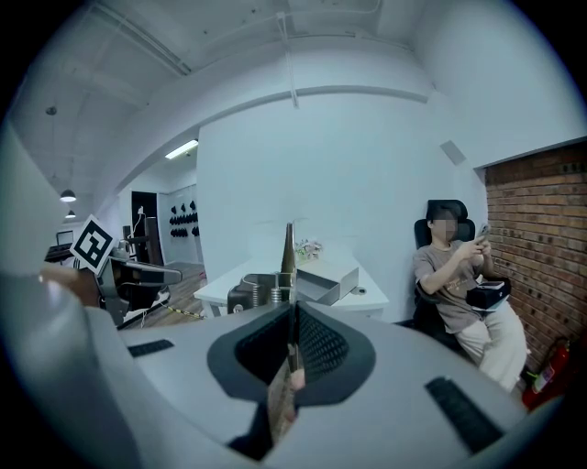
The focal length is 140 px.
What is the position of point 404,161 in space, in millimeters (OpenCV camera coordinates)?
(847, -569, 838)

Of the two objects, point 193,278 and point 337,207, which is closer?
point 337,207

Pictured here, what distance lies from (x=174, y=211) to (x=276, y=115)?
15.190 ft

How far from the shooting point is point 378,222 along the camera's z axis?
3.061ft

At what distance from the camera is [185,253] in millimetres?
3796

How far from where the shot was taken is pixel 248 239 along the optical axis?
1121 millimetres

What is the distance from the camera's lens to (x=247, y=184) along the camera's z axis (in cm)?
107.0

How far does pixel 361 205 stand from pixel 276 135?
87.8cm

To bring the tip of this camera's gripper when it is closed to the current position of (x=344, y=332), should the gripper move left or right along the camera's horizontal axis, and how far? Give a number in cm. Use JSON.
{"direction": "right", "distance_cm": 3.3}

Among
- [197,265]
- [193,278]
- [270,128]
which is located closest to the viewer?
[270,128]

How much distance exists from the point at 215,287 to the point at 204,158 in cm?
124.7

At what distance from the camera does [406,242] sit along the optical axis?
0.91m

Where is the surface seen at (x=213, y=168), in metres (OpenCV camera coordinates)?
(-0.772, -0.626, 1.114)

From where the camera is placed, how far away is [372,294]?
462 millimetres

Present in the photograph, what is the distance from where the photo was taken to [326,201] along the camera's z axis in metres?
0.98

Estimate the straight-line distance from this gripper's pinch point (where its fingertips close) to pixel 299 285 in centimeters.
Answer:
51.3

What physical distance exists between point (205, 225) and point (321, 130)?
51.70 inches

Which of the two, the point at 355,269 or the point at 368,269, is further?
the point at 368,269

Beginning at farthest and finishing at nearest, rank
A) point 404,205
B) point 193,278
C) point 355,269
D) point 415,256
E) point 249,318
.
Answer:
point 193,278, point 404,205, point 415,256, point 355,269, point 249,318

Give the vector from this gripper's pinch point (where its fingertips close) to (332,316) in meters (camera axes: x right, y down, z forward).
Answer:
(0.031, 0.001, -0.025)

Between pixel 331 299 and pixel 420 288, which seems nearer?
pixel 331 299

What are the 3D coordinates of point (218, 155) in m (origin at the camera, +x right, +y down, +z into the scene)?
(-0.717, -0.742, 1.091)

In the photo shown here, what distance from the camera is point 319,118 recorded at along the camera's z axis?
911 mm

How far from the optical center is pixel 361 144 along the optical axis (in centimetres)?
88.5

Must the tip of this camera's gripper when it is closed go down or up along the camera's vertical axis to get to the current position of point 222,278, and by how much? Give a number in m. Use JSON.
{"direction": "down", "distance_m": 0.193}

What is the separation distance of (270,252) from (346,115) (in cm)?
127.5

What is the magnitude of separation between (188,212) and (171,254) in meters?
1.85
